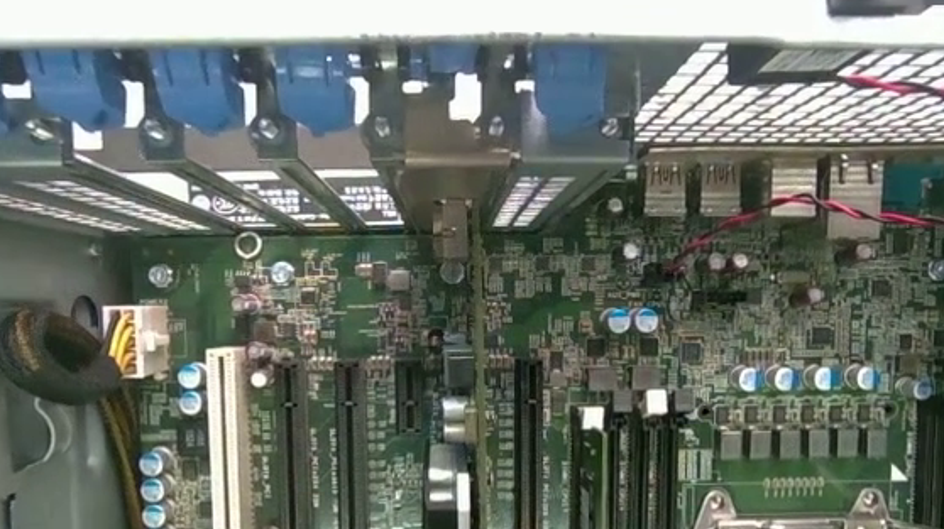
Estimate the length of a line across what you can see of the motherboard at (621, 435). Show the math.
Actual size ≈ 27.3 cm
Endpoints: (141, 416), (913, 447)
Size in the image = √((913 - 141)² + (447 - 416)²) = 773 px
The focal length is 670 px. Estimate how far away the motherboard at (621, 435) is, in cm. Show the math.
Depth = focal length · actual size / size in the image = 670 · 27.3 / 773 = 23.7 cm
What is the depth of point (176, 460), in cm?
23.1
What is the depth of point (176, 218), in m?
0.193
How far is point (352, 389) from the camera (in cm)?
22.7
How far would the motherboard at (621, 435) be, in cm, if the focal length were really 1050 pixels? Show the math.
Depth = focal length · actual size / size in the image = 1050 · 27.3 / 773 = 37.1 cm
